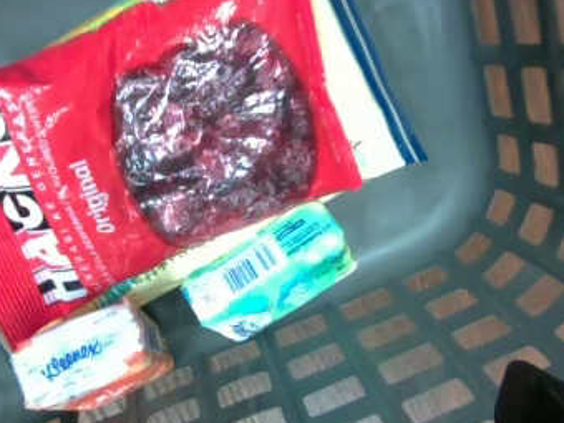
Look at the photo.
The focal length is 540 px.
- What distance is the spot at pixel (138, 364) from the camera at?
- approx. 210 mm
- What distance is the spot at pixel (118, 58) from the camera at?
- approx. 206 mm
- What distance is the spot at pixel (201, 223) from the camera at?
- approx. 231 mm
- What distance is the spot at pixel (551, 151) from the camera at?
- approx. 242 mm
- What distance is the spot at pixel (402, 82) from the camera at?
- approx. 265 mm
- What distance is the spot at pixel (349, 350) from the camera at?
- approx. 254 mm
